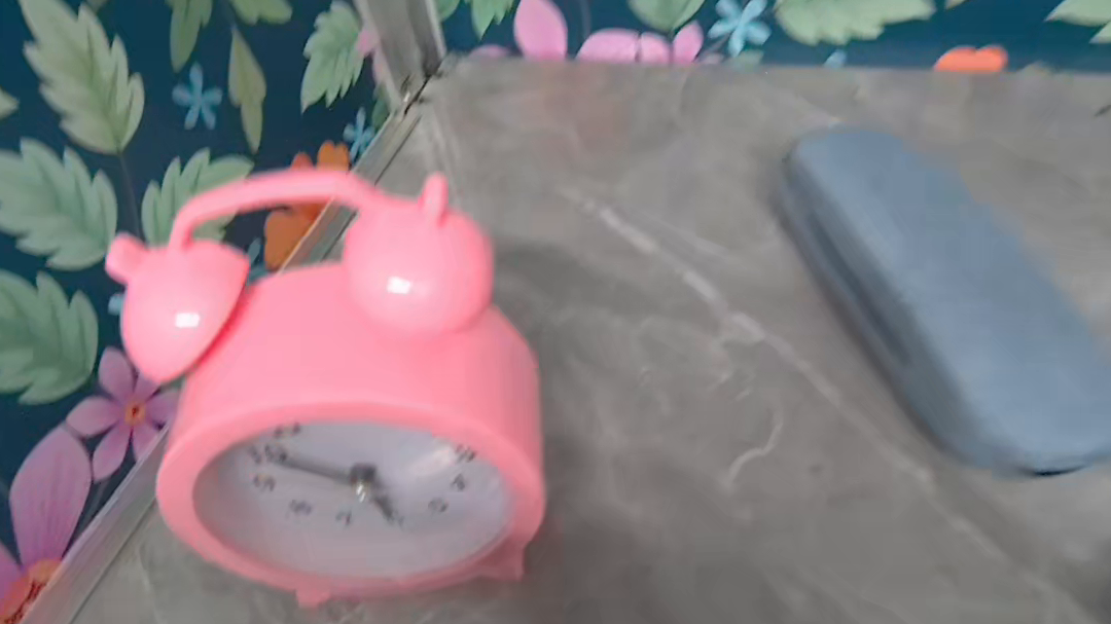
<question>Grasp planning: width of the blue oblong pouch (cm)?</question>
<answer>Approx. 6.3 cm.</answer>
<question>What's the span of the blue oblong pouch along its longest direction (cm)?</question>
<answer>Approx. 15.0 cm.</answer>
